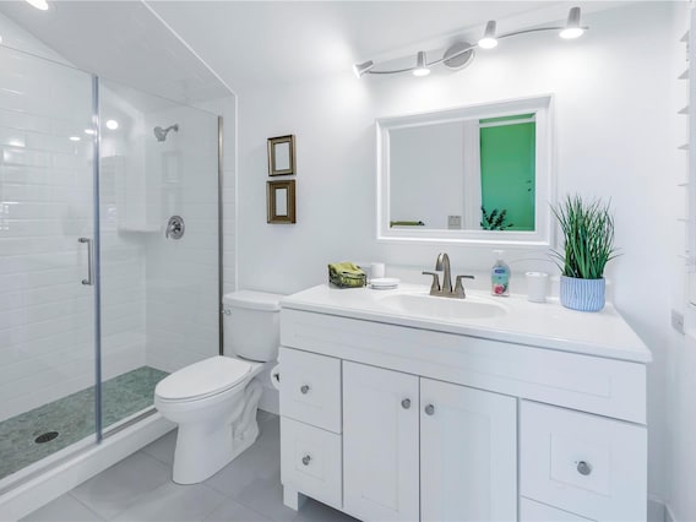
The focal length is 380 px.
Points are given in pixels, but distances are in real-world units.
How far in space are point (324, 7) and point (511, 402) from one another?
1.74 m

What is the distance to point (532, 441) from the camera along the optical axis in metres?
1.10

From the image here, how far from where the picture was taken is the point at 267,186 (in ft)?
7.27

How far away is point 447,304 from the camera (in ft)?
5.19

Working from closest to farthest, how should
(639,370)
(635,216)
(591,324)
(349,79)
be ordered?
(639,370) → (591,324) → (635,216) → (349,79)

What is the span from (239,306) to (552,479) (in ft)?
5.25

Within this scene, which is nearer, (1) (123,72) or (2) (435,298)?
(2) (435,298)

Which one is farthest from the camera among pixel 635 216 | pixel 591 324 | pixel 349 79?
pixel 349 79

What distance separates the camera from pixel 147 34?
80.9 inches

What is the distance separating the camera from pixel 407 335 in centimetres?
127

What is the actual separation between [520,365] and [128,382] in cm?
238

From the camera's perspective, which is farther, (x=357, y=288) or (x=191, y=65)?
(x=191, y=65)

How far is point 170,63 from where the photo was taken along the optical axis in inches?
86.6

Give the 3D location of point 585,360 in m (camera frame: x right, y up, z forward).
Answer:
(0.64, -0.27, 1.03)

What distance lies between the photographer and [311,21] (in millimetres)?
1750

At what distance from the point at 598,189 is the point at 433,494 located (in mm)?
1277

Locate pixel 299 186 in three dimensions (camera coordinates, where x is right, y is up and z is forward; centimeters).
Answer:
(-28, 42, 214)

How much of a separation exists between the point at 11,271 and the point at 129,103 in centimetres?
115

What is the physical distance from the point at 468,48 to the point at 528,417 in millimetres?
1433

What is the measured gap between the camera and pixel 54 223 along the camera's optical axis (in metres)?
2.15

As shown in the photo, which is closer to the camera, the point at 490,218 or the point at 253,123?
the point at 490,218

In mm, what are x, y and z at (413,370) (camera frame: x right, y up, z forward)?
(218, -366, 1267)

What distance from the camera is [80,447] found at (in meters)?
1.78
